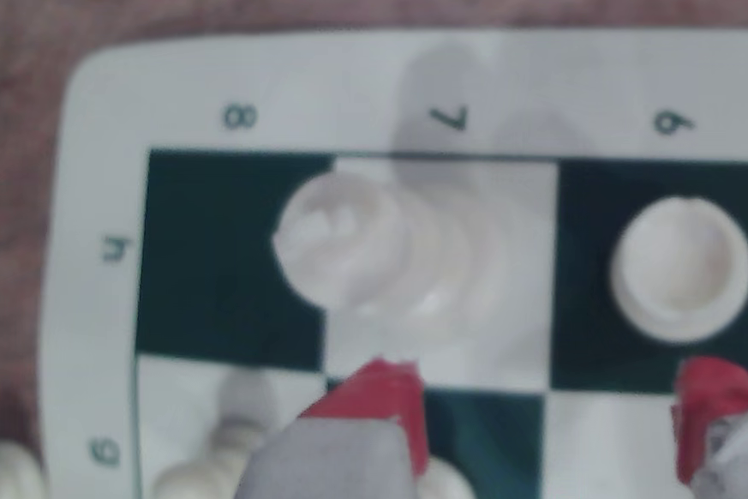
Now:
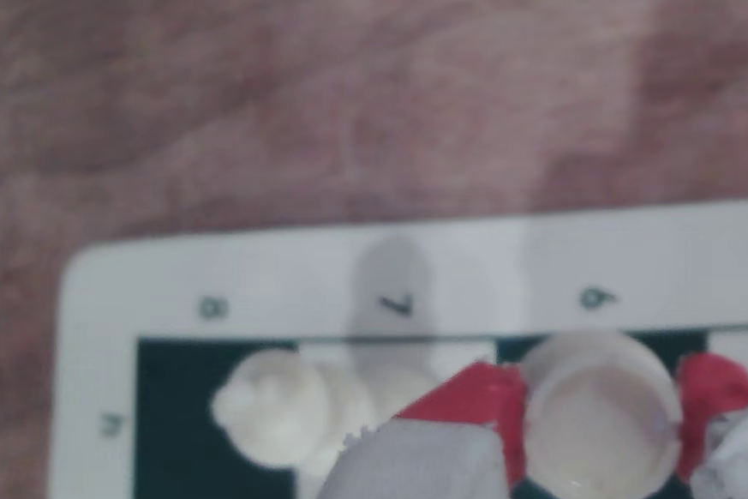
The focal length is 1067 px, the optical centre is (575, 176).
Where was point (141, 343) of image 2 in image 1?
[154, 155]
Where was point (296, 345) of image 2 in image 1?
[332, 160]
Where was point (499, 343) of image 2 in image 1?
[562, 165]
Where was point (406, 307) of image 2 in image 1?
[460, 121]
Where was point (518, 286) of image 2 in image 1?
[587, 105]
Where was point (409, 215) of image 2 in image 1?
[467, 21]
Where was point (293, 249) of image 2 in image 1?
[334, 53]
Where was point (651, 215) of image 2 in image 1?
[734, 38]
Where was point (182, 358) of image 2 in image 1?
[200, 172]
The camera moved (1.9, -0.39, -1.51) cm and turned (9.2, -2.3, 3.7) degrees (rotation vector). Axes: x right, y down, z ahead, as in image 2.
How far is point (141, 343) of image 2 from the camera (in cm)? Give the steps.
Same point in image 1: (154, 155)
Lens distortion: too large to triangulate
Estimated depth ≈ 19.6 cm
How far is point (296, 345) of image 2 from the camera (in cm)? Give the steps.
Same point in image 1: (332, 160)
Lens distortion: too large to triangulate
Estimated depth ≈ 19.1 cm
